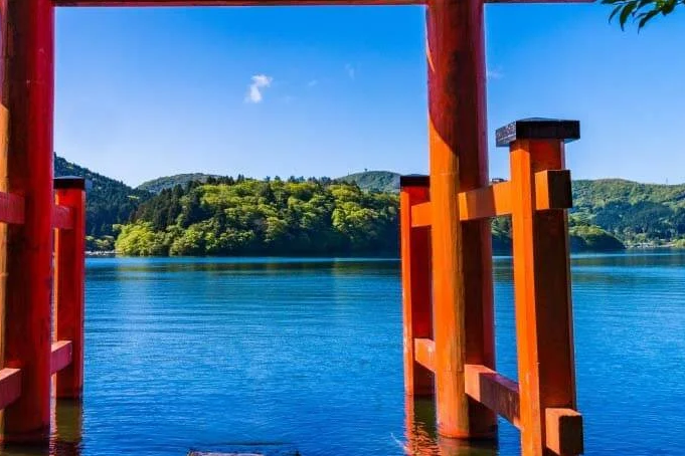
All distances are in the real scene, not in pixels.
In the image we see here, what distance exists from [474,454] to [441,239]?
7.19ft

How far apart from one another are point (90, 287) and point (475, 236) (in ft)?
127

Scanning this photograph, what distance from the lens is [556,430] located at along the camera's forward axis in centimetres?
597

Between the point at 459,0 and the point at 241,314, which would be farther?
the point at 241,314

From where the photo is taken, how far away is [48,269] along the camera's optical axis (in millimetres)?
7905

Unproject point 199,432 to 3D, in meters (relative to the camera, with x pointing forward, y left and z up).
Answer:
(9.77, 1.82, -2.58)

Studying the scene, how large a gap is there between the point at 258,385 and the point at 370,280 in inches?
1397

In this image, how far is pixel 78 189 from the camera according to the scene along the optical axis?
33.4 feet

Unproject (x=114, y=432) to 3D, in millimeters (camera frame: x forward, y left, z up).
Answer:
(9439, 2827, -2533)

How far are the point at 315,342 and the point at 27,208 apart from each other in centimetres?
1335

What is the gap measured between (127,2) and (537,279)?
511 cm

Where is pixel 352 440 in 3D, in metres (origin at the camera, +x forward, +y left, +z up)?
(9.44, -0.10, -2.52)

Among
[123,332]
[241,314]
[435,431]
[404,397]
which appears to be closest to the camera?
[435,431]

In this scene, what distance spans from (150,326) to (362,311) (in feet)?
29.0

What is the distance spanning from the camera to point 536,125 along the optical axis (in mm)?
5958

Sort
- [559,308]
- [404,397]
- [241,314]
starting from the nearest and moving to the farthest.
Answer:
[559,308], [404,397], [241,314]

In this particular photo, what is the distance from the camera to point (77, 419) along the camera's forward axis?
9.77m

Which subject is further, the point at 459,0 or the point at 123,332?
the point at 123,332

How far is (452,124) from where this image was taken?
26.5ft

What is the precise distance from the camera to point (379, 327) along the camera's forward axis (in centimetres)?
2415

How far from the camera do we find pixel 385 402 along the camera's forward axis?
12.0 metres

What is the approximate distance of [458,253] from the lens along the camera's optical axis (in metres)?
8.04

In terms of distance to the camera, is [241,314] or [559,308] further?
[241,314]
